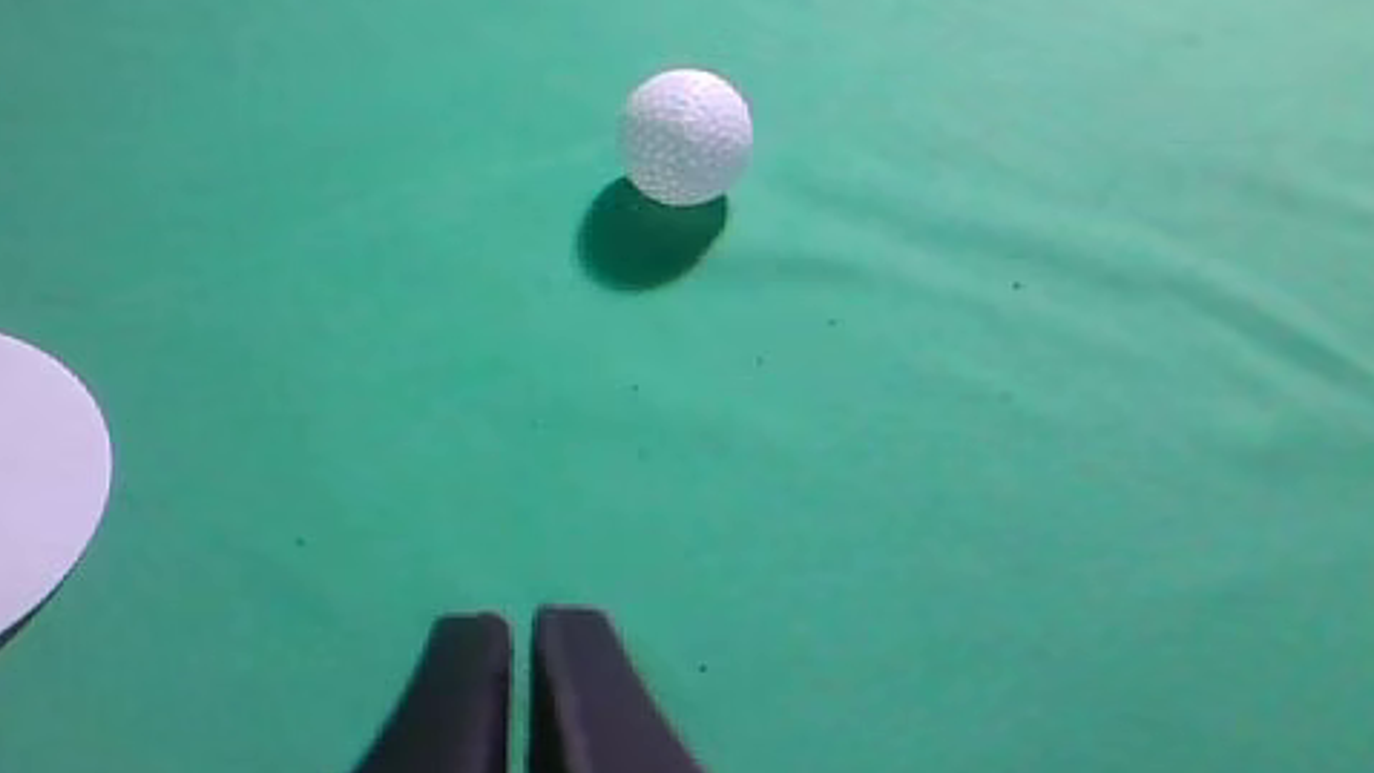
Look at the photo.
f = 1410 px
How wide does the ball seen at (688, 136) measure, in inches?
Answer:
roughly 1.4 in
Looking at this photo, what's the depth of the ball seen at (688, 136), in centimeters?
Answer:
Somewhere near 39.6 cm.
